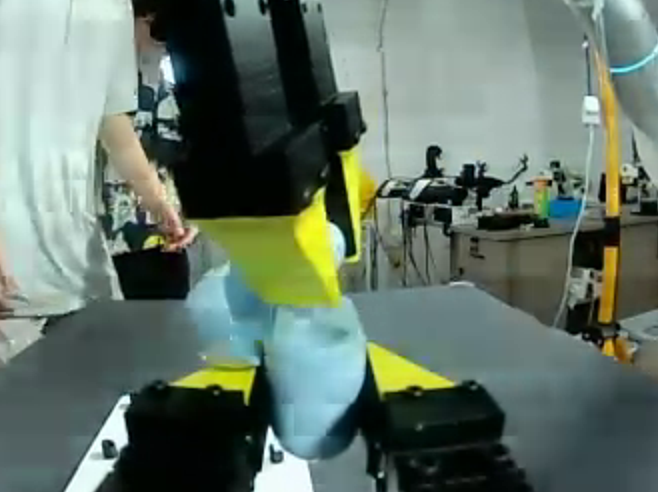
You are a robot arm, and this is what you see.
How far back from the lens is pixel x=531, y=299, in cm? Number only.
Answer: 150.0
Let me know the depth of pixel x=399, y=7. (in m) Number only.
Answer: 2.653
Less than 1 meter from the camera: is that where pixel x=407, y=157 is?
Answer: nope
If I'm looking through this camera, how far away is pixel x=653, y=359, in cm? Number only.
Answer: 126.4
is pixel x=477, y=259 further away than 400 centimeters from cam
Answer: nope
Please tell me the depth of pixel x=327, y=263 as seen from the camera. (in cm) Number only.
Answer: 9.9
